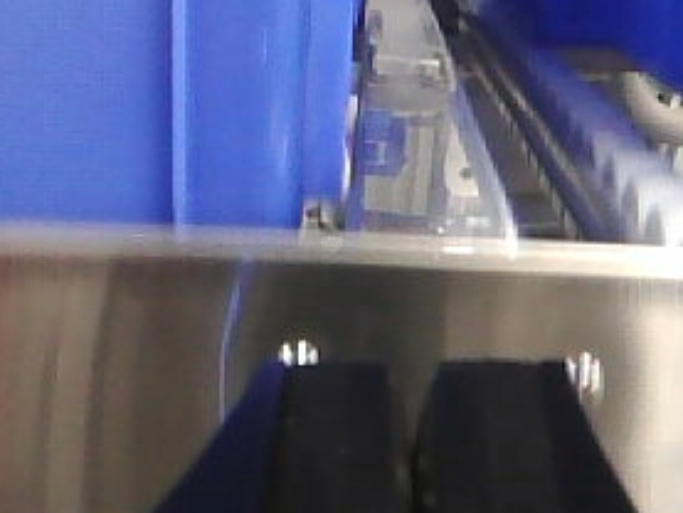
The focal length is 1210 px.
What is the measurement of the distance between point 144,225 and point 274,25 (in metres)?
0.052

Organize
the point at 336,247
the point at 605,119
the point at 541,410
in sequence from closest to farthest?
the point at 541,410, the point at 336,247, the point at 605,119

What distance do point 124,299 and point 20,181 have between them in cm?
4.4

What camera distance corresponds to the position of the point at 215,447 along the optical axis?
0.319 ft

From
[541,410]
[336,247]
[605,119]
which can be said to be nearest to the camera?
[541,410]

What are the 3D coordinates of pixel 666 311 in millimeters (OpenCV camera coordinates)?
(64, 11, 239)

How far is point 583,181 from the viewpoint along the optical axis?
0.396m

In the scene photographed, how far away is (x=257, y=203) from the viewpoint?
265mm

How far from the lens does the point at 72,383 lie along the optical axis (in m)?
0.242

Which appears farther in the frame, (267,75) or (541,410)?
(267,75)

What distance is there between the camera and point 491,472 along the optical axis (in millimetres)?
93

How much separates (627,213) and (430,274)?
0.416ft

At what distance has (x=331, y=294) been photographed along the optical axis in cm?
23.6

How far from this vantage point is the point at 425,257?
236 millimetres

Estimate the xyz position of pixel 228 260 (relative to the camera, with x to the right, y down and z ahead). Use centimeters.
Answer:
(-2.2, 0.1, 23.3)

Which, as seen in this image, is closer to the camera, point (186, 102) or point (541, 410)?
point (541, 410)

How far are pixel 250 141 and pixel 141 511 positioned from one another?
78mm

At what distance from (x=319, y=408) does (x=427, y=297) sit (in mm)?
136

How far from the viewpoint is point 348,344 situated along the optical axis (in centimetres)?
23.9

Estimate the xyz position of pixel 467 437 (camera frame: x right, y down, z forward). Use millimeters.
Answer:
(10, 14, 98)

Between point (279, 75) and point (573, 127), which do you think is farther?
point (573, 127)

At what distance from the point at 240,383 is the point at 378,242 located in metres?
0.038

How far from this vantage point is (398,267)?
0.235m
